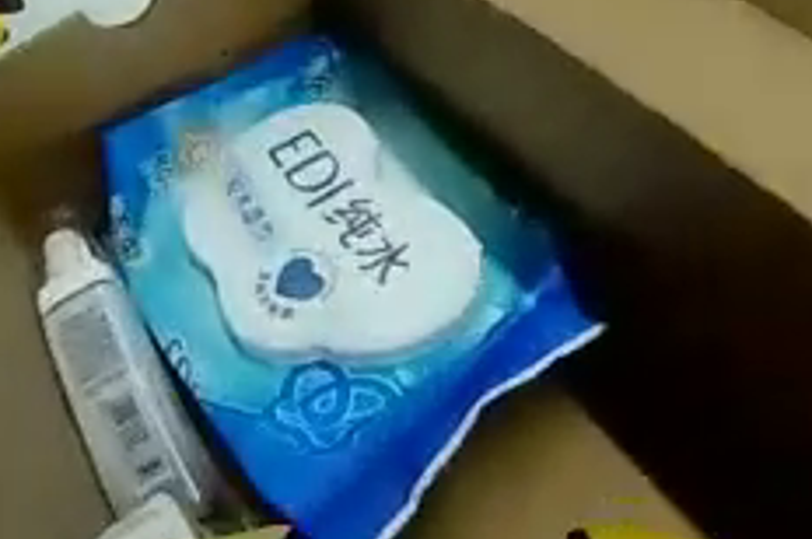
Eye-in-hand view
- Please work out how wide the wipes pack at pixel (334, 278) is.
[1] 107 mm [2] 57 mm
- [1] 107 mm
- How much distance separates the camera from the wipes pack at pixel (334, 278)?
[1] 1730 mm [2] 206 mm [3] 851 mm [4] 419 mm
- [2] 206 mm
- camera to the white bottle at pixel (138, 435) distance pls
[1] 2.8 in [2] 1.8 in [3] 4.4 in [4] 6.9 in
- [4] 6.9 in
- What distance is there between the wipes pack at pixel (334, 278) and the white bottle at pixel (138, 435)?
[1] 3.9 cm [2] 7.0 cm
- [2] 7.0 cm
